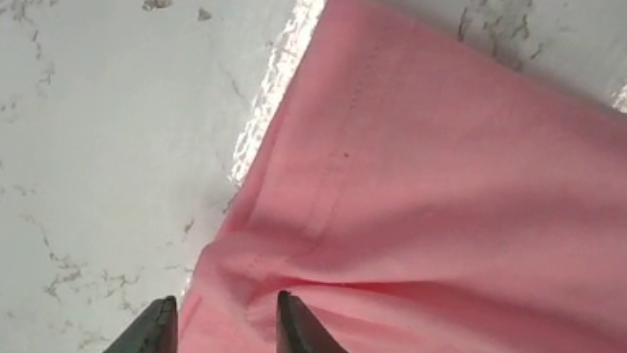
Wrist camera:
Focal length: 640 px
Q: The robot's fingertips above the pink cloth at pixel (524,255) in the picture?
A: no
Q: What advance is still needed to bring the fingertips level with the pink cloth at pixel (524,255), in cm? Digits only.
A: 3.4
